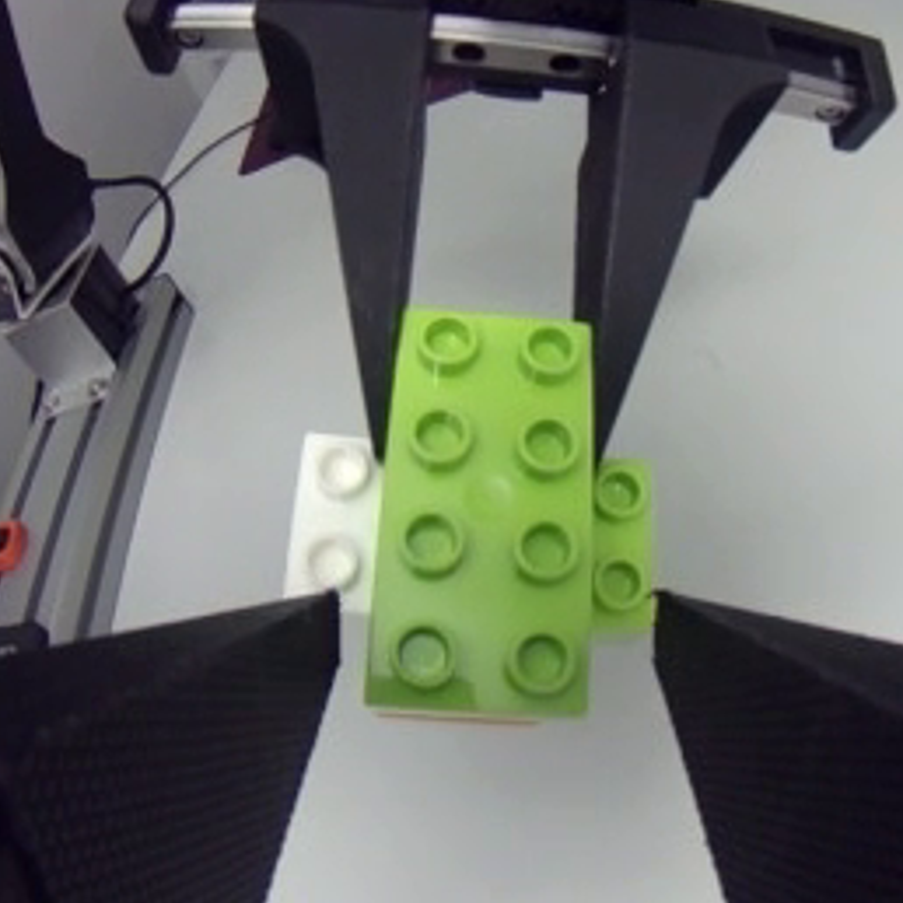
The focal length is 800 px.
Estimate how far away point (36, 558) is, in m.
0.348
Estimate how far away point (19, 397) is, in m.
1.545
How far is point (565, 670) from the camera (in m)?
0.104
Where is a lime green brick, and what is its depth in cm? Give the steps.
Location: (481, 621)
Edges: (384, 507), (593, 525)
Apparent size = √((593 - 384)² + (525 - 507)²) = 210 px
Physical size ≈ 3.0 cm
Distance = focal length × physical size / apparent size = 800 × 3.0 / 210 = 11.4 cm
